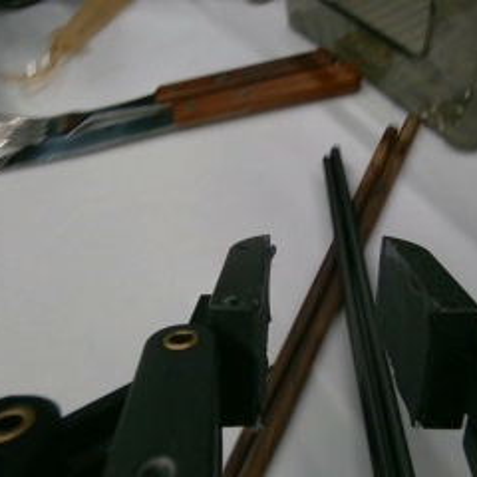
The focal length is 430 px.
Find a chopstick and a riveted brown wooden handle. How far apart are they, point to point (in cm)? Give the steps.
Chopstick: at (257, 442), depth ≈ 13.6 cm
Riveted brown wooden handle: at (313, 84), depth ≈ 21.9 cm
Difference across the image ≈ 14.5 cm
Depth difference = 21.9 - 13.6 = 8.3 cm
Total distance = √(difference across the image² + depth difference²) = √(14.5² + 8.3²) = 16.7 cm
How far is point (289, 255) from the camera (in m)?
0.176
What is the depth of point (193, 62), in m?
0.259
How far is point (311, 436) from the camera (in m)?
0.138
